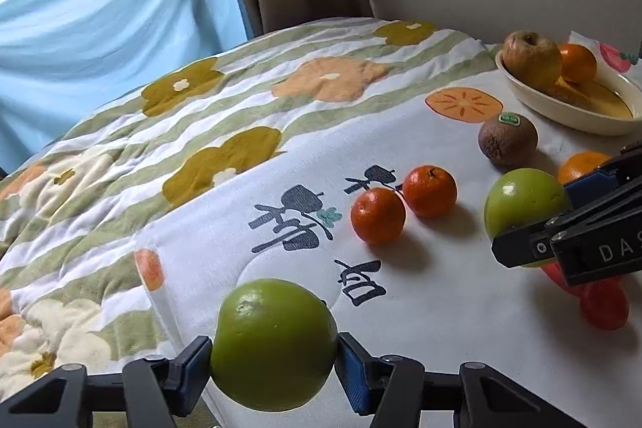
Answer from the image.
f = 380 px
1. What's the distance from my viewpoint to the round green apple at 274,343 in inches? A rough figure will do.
5 inches
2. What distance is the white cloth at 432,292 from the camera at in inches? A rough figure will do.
8 inches
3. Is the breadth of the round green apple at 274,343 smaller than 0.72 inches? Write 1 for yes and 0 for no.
0
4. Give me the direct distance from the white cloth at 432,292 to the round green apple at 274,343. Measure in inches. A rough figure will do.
5 inches
